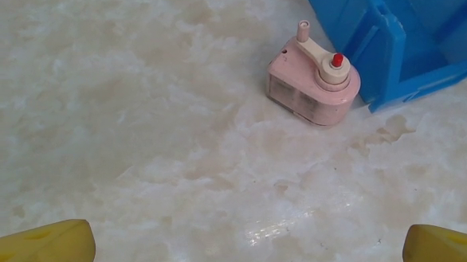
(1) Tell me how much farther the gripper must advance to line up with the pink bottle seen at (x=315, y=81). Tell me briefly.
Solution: About 21.7 centimetres along the axis.
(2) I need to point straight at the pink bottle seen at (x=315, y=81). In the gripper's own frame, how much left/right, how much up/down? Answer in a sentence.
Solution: It's 6.3 centimetres to the right and 2.2 centimetres down.
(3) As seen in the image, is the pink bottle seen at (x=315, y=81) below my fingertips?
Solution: No.
